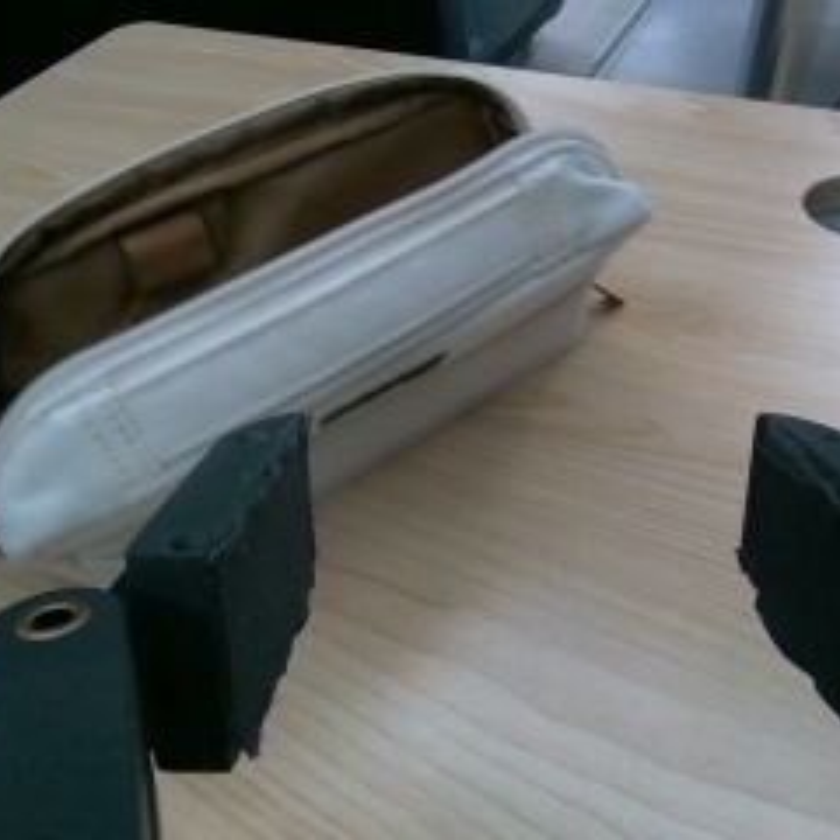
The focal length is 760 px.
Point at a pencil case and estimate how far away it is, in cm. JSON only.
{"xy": [330, 264], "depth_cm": 20.3}
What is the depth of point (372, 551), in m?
0.259
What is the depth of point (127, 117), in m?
0.487
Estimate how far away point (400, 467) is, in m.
0.281
